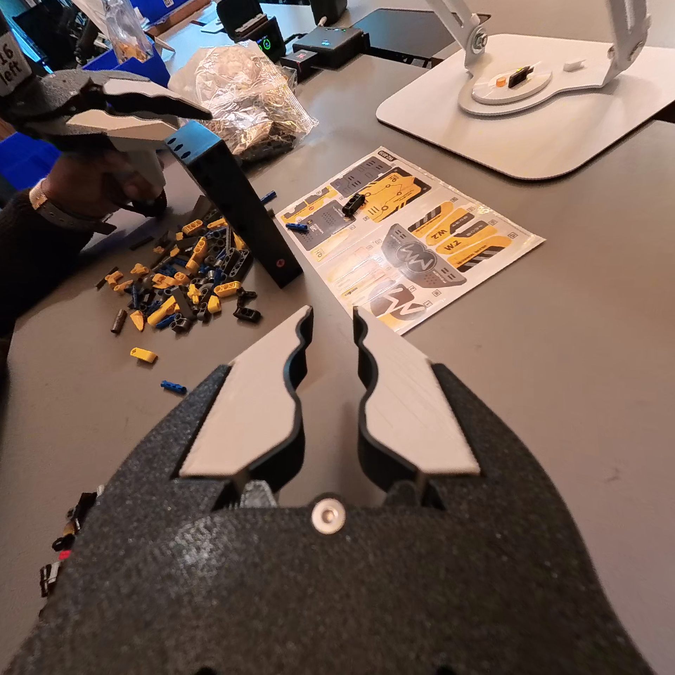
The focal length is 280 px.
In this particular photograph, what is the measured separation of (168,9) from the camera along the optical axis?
1.411 meters

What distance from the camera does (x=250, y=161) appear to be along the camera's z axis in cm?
35.2

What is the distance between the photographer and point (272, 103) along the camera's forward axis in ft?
1.131

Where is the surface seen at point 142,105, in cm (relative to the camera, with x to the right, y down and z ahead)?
(-17.7, -21.0, 25.7)

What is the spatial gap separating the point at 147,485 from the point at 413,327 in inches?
6.04

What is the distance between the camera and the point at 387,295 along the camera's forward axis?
0.197 metres

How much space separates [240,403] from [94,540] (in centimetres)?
3.8

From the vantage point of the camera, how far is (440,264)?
0.196 meters

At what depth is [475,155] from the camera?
0.233 m

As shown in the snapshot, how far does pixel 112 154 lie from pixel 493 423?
38.1 cm

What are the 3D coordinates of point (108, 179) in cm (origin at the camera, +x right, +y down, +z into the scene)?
(-24.4, -16.8, 30.1)

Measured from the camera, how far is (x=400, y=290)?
197mm

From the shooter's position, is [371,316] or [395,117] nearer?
[371,316]

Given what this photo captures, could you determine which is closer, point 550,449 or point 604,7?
point 550,449

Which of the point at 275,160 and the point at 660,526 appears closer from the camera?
the point at 660,526

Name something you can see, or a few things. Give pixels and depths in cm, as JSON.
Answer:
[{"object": "black block", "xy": [237, 212], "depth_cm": 17.5}]

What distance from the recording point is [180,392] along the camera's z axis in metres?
0.209

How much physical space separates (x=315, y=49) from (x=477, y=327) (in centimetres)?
51.6
